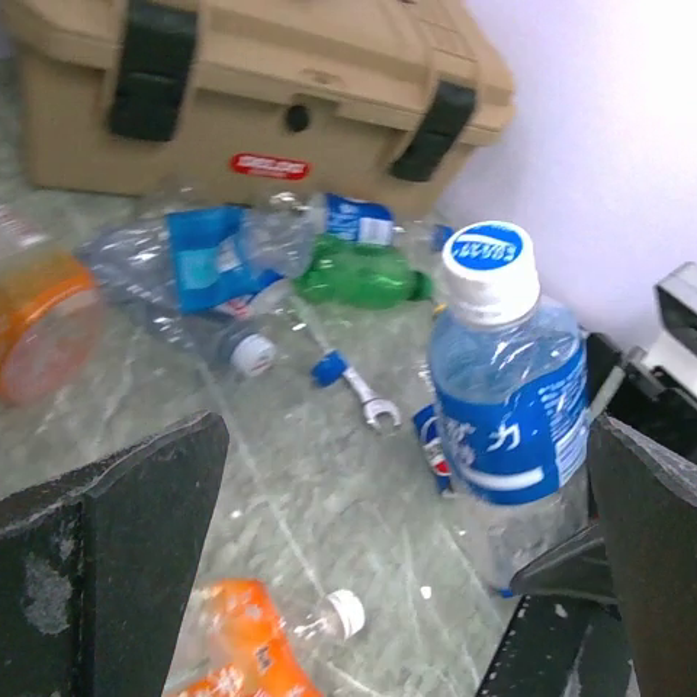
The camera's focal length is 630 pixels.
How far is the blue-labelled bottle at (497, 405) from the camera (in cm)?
24.2
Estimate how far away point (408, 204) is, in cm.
69.8
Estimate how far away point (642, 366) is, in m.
0.35
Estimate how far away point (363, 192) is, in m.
0.66
